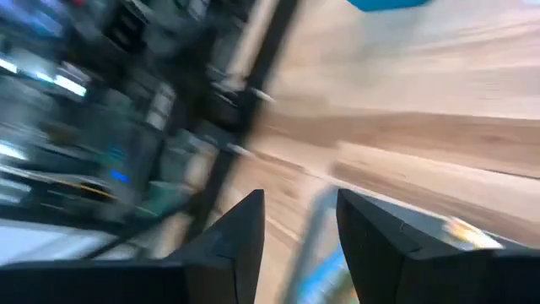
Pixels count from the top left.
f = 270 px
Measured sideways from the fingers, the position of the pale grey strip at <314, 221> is 0.038 metres right.
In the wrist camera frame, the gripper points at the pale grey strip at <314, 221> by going down.
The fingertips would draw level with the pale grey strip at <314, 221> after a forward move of 0.186 metres.
